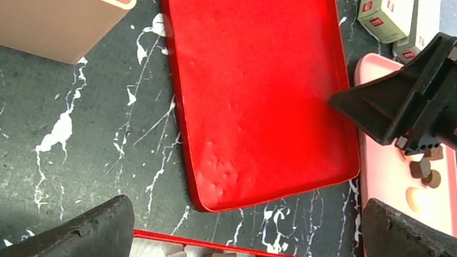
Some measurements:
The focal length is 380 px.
If the left half of the photo were blacked out, could you still see the part of the pink tray @ (385, 175)?
yes
Splitting the image down the middle and listing items per half, on which half's list, left or right, does the pink tray @ (385, 175) not appear?
left
